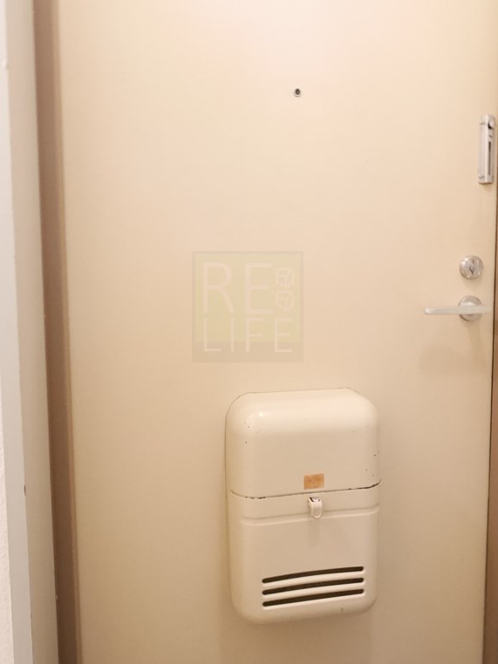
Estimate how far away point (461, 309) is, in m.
0.82
